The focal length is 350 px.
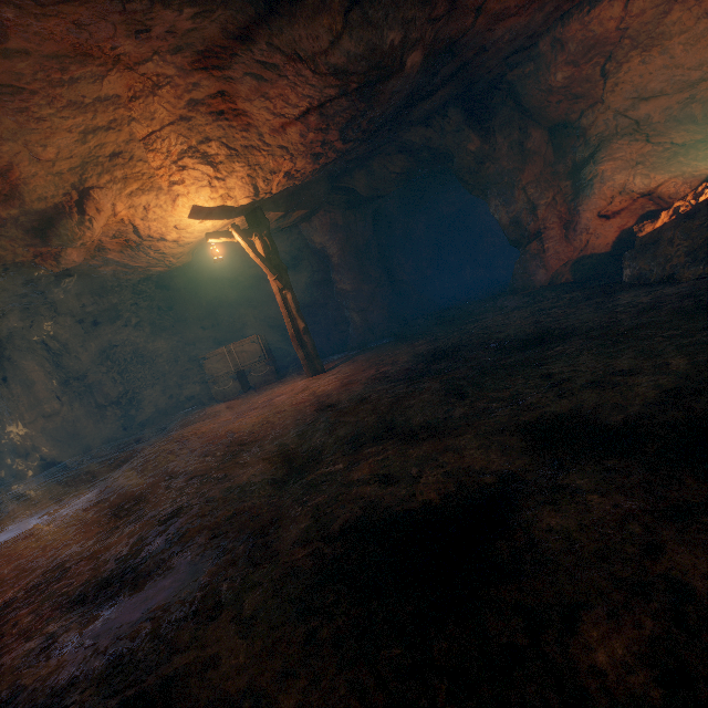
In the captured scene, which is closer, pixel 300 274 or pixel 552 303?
pixel 552 303

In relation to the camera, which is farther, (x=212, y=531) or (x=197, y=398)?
(x=197, y=398)

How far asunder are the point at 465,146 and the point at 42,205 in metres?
9.39

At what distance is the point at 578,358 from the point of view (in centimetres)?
355

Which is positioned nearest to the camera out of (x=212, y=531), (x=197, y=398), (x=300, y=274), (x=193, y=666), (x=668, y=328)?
(x=193, y=666)

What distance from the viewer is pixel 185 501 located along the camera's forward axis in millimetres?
3643

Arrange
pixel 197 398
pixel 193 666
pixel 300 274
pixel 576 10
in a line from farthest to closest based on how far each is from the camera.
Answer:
pixel 300 274 > pixel 197 398 > pixel 576 10 > pixel 193 666

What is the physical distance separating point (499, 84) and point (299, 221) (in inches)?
264

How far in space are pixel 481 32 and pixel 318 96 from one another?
11.1 ft

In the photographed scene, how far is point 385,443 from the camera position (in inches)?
130

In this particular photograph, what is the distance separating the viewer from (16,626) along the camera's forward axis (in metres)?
2.51

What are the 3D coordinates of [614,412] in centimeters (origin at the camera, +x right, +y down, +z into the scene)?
(174, 39, 236)

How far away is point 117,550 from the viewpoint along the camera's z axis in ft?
10.2

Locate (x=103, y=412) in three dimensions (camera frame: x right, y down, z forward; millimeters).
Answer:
(-9135, 2117, 12906)

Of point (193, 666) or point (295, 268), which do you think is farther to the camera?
point (295, 268)

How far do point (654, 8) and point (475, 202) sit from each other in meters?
10.7

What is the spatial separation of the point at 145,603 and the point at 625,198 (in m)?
10.9

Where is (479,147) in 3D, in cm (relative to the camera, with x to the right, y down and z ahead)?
(322, -530, 909)

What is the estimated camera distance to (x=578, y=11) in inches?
262

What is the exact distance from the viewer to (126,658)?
1.73m

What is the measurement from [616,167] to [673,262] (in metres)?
3.93

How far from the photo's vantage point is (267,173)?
781cm

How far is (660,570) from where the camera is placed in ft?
4.07
